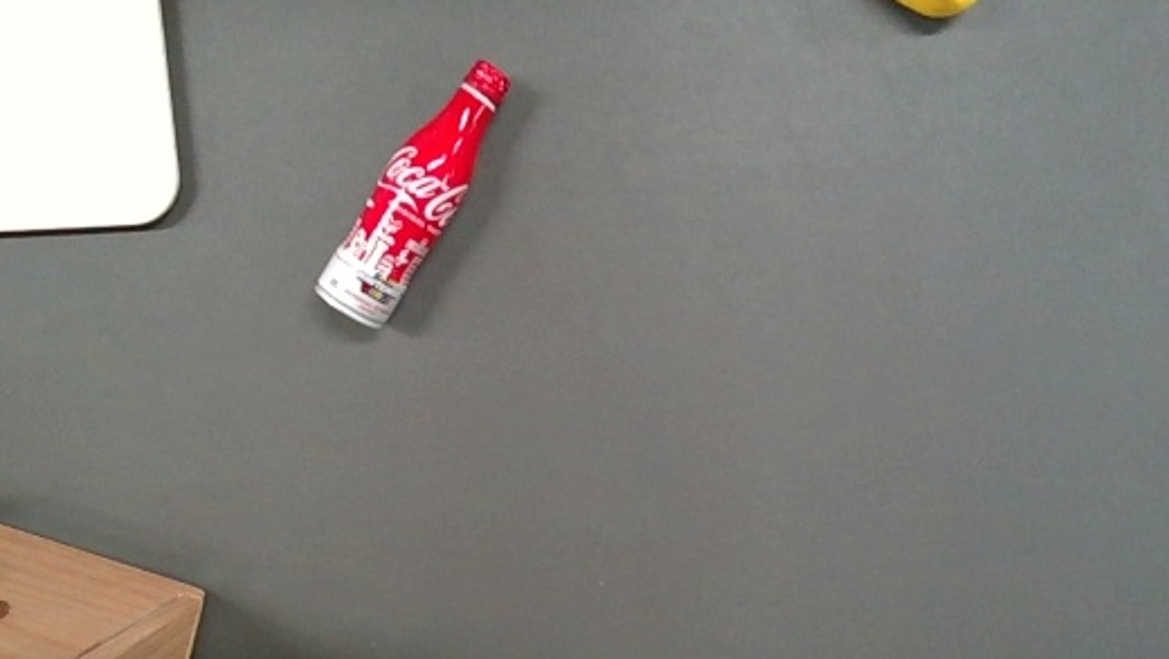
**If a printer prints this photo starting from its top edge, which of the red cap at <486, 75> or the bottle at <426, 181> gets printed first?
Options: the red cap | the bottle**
the red cap

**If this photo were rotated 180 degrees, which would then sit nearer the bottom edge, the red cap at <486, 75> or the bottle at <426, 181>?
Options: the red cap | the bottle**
the red cap

